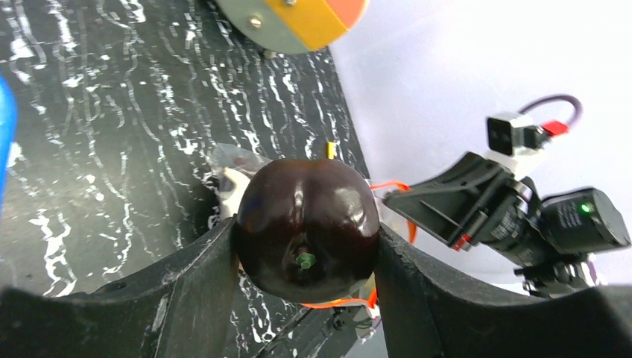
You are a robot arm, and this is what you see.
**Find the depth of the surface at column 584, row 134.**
65.2 cm.

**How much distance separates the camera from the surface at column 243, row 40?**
59.6 cm.

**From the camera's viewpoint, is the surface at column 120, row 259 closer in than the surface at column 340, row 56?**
Yes.

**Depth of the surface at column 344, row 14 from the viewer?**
52.4 cm.

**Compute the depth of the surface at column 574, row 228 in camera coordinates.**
32.1 cm.

